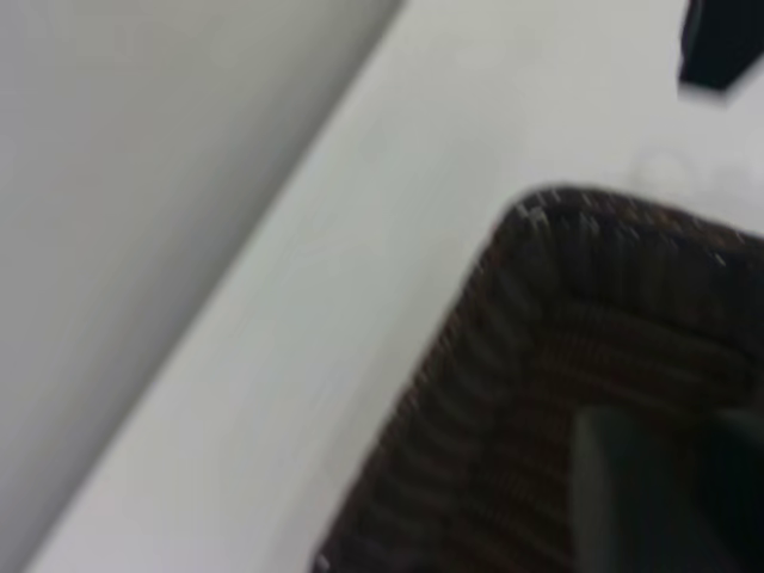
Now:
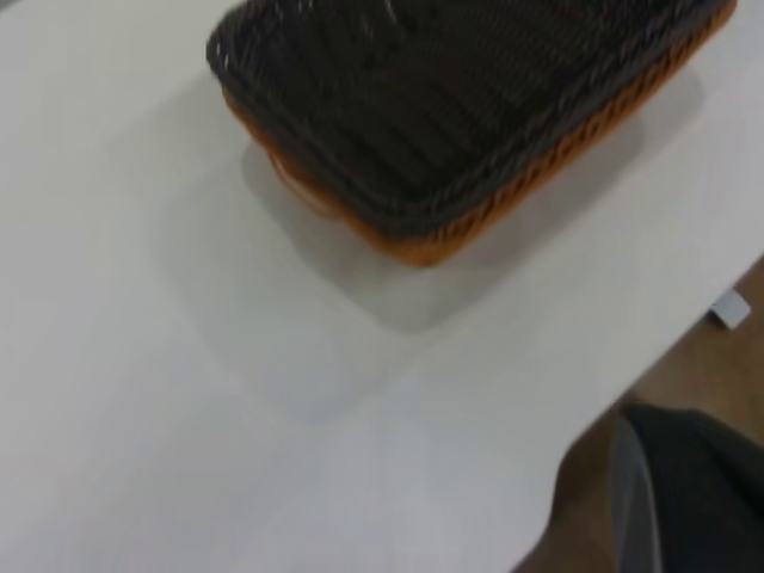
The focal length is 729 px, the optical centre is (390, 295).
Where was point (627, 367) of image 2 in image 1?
out of view
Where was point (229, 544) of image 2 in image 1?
out of view
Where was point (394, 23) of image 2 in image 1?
[477, 425]
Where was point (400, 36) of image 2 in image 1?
[488, 433]
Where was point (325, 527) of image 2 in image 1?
out of view
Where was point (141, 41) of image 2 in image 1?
[233, 509]
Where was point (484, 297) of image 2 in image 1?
out of view
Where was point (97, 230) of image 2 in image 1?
out of view
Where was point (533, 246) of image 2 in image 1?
out of view
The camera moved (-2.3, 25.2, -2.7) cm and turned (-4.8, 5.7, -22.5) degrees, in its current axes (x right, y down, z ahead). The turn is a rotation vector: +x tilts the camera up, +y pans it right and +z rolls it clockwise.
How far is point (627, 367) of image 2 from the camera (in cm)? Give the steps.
Match in image 1: out of view, so can't triangulate
Depth ~ 45.8 cm
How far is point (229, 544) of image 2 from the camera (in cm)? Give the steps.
Match in image 1: out of view, so can't triangulate
Depth ~ 41.8 cm
